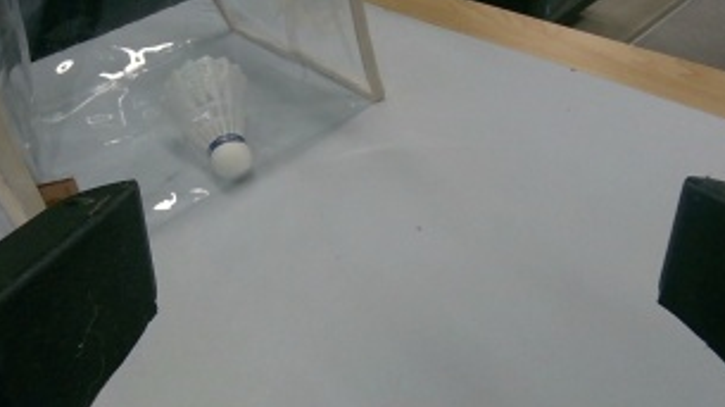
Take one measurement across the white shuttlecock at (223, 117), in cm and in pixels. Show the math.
True size ≈ 8.3 cm
Endpoints: (192, 62), (251, 168)
Size in pixels = sqrt((251 - 192)^2 + (168 - 62)^2) = 121 px
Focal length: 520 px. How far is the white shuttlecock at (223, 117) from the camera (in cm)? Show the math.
Distance = focal length * true size / size in pixels = 520 * 8.3 / 121 = 35.7 cm
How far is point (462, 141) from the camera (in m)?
0.35
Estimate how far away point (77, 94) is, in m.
0.44
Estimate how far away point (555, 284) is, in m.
0.26
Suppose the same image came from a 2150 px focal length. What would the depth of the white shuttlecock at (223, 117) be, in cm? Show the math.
Distance = focal length * true size / size in pixels = 2150 * 8.3 / 121 = 147.5 cm
